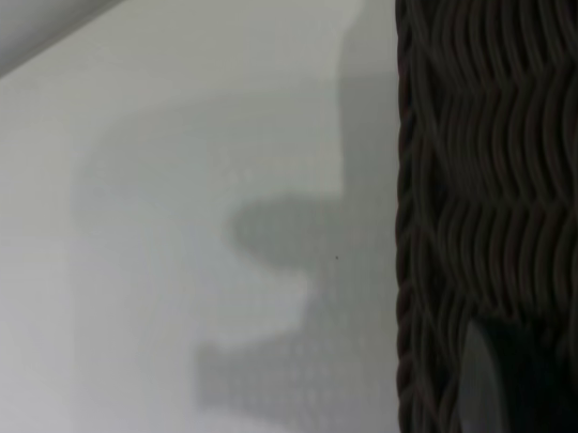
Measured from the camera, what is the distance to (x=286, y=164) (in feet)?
1.02

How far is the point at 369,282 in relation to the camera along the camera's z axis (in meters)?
0.30

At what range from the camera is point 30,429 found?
0.31 metres

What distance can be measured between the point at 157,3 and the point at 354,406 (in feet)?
0.71

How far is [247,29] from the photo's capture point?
0.32 meters

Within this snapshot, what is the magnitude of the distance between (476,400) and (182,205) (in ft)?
0.71

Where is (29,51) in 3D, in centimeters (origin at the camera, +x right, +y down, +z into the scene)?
(-13.3, -8.5, 33.8)

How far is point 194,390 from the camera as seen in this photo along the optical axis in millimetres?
301

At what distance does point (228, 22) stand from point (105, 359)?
0.17 m

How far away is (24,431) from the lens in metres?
0.31

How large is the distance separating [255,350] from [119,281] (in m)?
0.07

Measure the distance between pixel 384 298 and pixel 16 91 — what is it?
208 mm

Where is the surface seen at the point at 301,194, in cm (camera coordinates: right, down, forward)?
(0.6, -1.1, 30.8)

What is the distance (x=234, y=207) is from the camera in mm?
310

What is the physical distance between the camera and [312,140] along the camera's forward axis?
31.0 cm

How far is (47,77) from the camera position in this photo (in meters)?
0.33

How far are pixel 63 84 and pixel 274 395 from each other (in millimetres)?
183

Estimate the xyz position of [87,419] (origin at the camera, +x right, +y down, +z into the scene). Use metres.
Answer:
(-0.093, 0.094, 0.304)
